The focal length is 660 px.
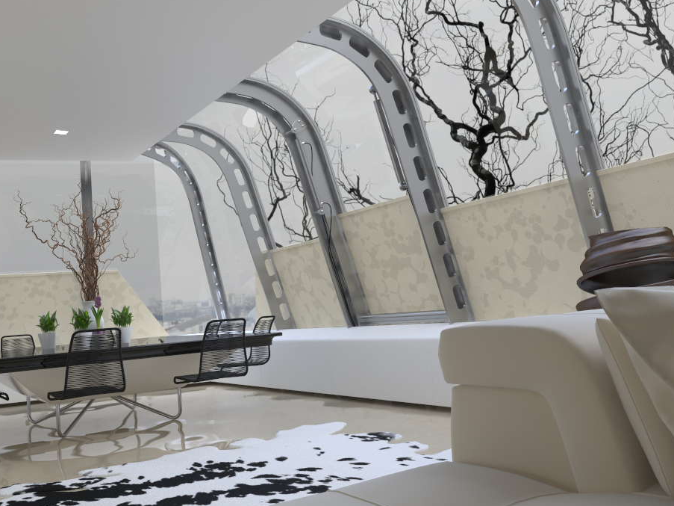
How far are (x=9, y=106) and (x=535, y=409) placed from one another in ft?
18.3

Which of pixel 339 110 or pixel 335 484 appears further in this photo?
pixel 339 110

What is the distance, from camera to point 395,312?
667 centimetres

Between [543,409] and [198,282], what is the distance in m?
8.53

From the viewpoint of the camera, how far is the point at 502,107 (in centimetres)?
508

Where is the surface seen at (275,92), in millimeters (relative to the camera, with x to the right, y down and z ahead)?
(-628, -1628, 6743)

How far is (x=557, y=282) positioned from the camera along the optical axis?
5.07 metres

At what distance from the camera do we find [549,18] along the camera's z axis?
4512mm

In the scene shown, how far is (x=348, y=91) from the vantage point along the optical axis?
627cm

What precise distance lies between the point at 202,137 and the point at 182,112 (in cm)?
195

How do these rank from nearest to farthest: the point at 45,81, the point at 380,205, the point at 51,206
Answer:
the point at 45,81
the point at 380,205
the point at 51,206

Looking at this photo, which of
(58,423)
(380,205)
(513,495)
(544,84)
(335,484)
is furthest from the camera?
(380,205)

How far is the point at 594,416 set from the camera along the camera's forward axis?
4.98 feet

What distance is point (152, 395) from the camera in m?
8.64

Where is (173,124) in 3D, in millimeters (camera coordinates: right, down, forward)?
(-1645, -1292, 6684)

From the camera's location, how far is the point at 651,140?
14.0ft

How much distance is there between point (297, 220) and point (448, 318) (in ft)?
8.59

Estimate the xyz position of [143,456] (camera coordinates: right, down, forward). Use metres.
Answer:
(-1.36, 1.43, 4.63)

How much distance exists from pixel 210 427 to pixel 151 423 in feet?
2.75

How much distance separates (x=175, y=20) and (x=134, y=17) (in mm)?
260

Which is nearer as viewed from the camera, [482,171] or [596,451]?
[596,451]

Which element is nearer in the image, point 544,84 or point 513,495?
point 513,495

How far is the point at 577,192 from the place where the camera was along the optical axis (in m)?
4.47
